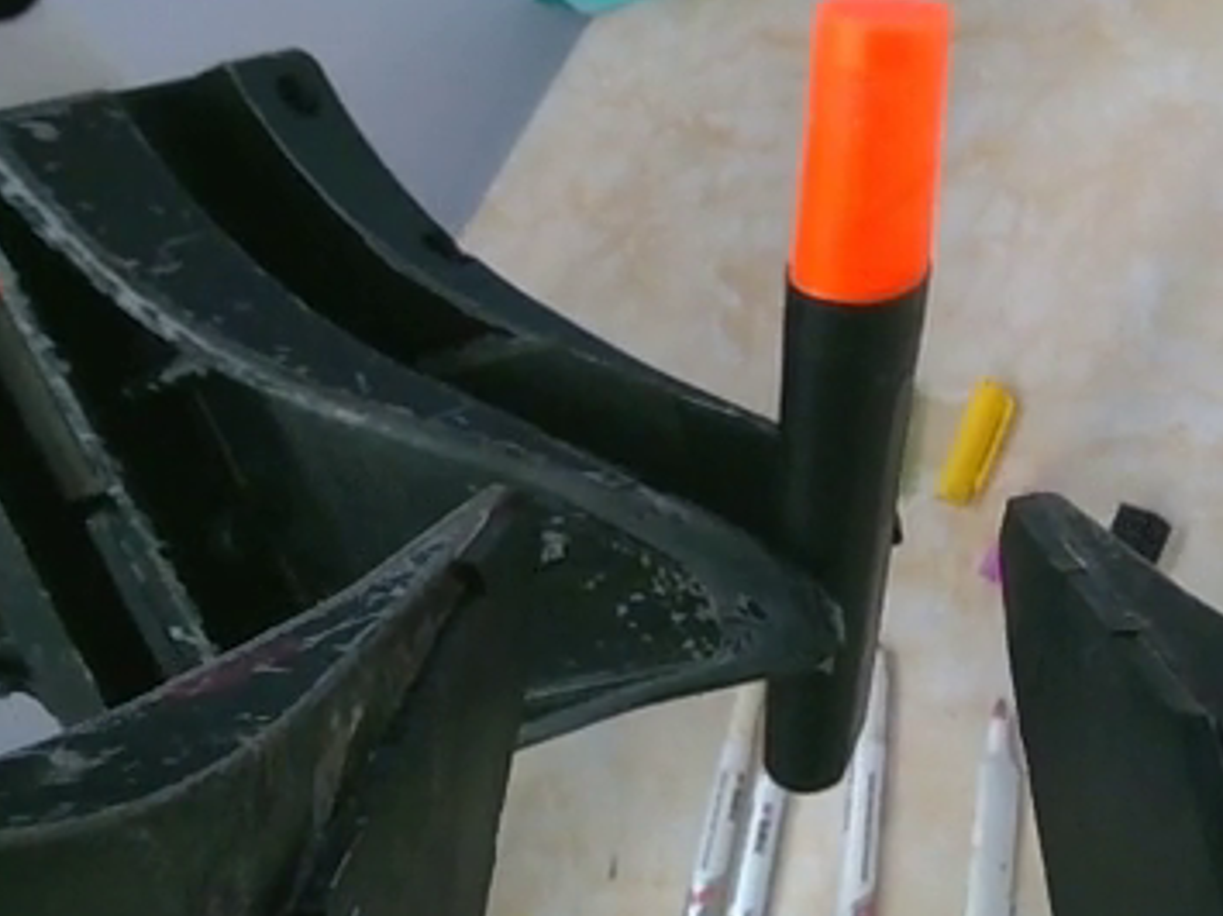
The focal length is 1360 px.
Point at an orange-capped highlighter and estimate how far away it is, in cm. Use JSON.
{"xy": [859, 273], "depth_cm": 15.5}
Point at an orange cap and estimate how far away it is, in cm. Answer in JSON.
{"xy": [883, 43], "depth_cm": 14.7}
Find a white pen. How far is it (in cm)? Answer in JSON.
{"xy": [728, 790], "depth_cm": 42.7}
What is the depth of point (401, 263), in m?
0.20
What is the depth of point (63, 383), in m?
0.17
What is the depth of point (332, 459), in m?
0.17
